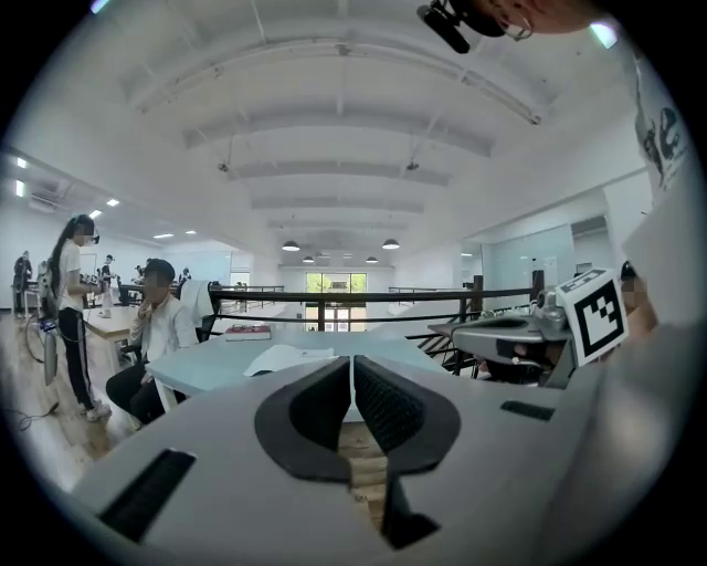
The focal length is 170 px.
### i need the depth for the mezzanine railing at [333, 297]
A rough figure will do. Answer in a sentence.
The distance from the camera to the mezzanine railing at [333, 297] is 139 cm.

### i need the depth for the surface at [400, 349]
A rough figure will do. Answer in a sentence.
The distance from the camera to the surface at [400, 349] is 83 cm.

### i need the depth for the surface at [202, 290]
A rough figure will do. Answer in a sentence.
The distance from the camera to the surface at [202, 290] is 115 cm.

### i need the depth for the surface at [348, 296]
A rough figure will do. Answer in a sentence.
The distance from the camera to the surface at [348, 296] is 140 cm.

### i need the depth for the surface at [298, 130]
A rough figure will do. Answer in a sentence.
The distance from the camera to the surface at [298, 130] is 240 cm.

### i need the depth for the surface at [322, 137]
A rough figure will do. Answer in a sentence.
The distance from the camera to the surface at [322, 137] is 264 cm.

